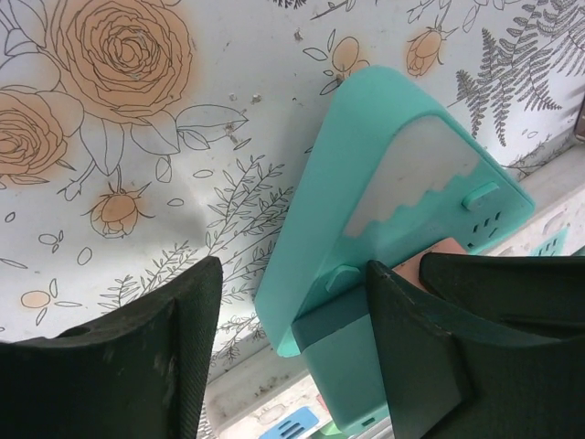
| Euclidean the spot at pixel (20,312)–the spot at pixel (231,148) (inches) | 4.1 |
| the spot at pixel (231,148) range from camera (inches) | 5.4 |
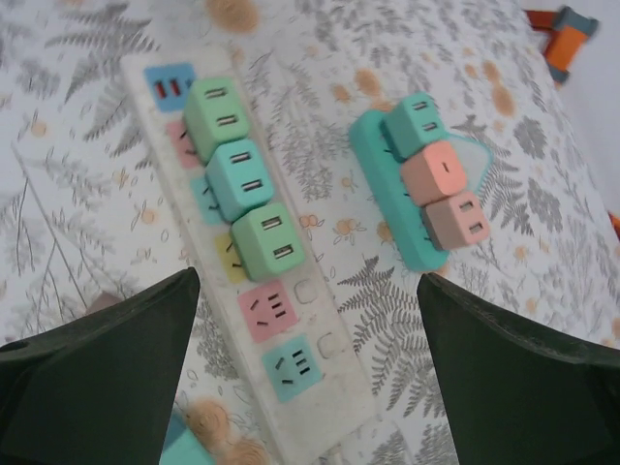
| Euclidean the spot at pixel (393,90)–the spot at pixel (448,288) (inches) | 12.8 |
| the spot at pixel (353,449) range from camera (inches) | 11.5 |
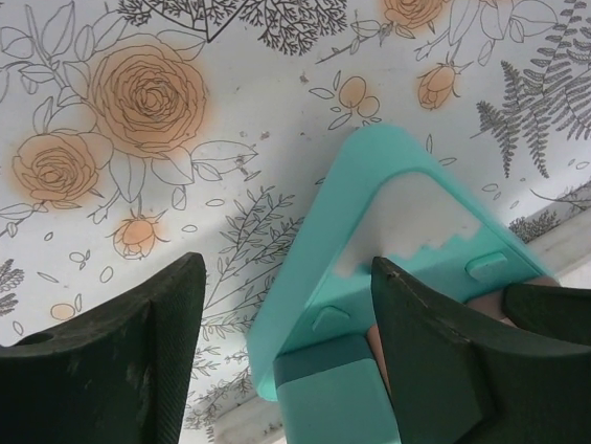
| Euclidean the spot at pixel (266,59)–the spot at pixel (316,259) (inches) | 3.0 |
| the spot at pixel (477,184) range from camera (inches) | 8.3 |
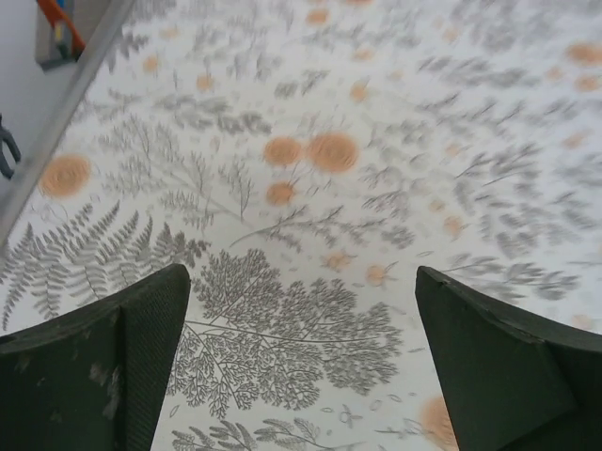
| Euclidean the spot at pixel (355,41)–the spot at pixel (342,22) (inches) | 1.2 |
| the spot at pixel (485,155) range from camera (inches) | 11.5 |
